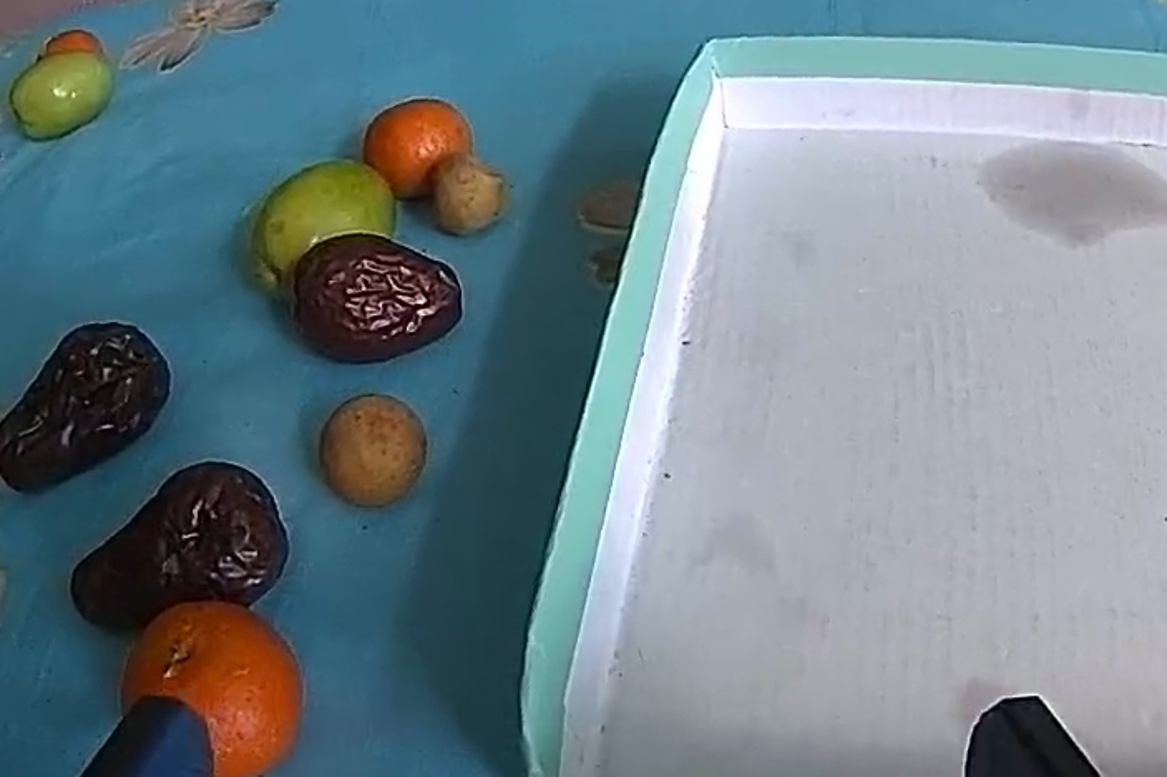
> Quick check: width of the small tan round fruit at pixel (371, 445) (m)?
0.025
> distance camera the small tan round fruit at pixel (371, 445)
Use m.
0.228
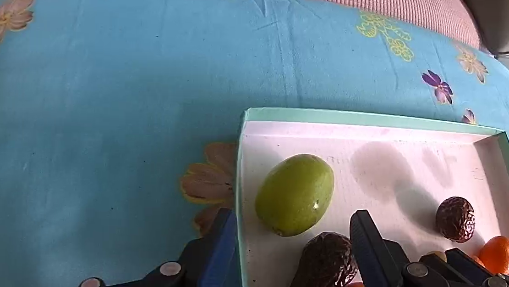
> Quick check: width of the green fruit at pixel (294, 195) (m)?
0.037
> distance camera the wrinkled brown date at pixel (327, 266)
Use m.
0.140
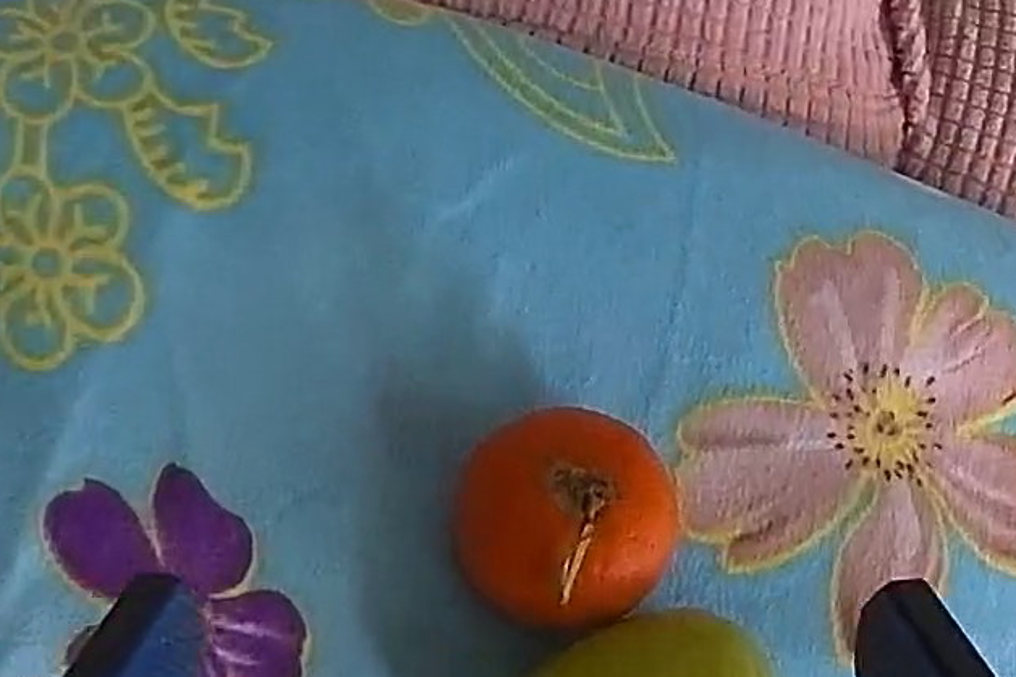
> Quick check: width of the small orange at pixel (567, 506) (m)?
0.035
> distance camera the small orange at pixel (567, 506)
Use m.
0.146
